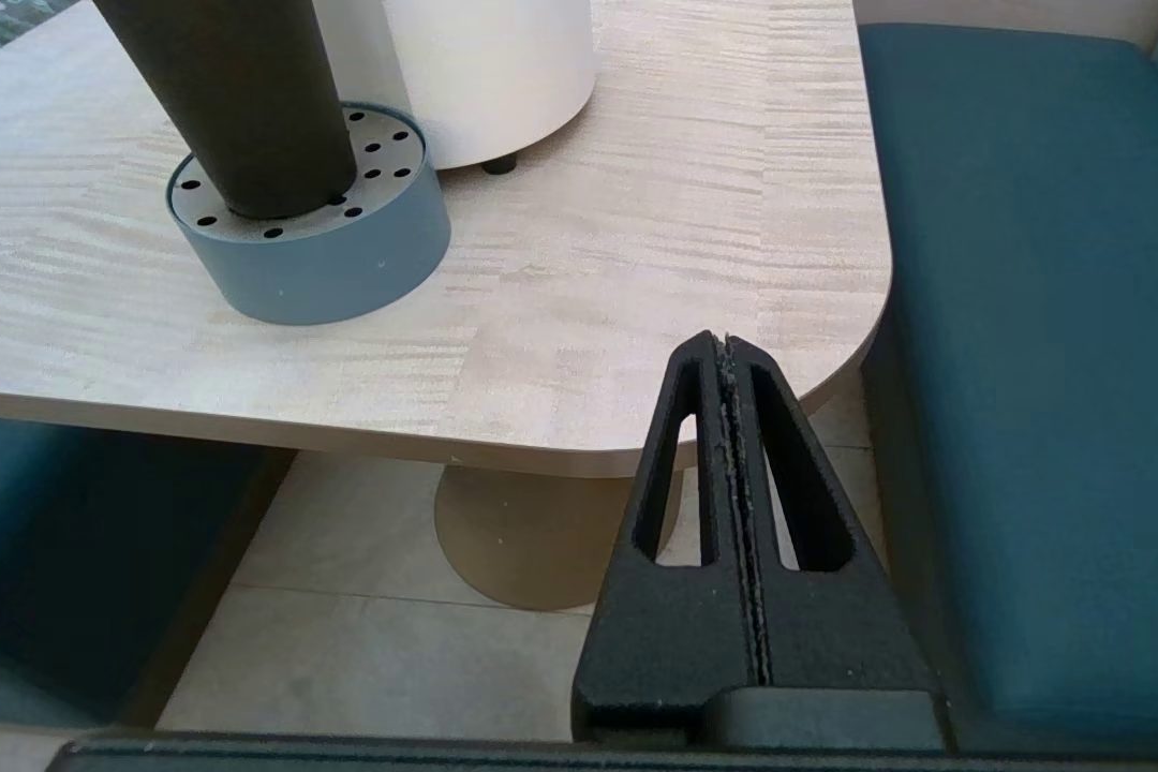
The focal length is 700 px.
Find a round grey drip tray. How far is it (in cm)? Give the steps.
Position in the image: (307, 269)
Edges: (201, 259), (437, 182)
Span in the image = √((437 - 201)² + (259 - 182)²) = 248 px
Physical span ≈ 11.1 cm
Depth = focal length · physical span / span in the image = 700 · 11.1 / 248 = 31.3 cm
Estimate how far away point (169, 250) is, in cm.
37.2
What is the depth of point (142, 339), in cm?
32.9
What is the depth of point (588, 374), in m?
0.311
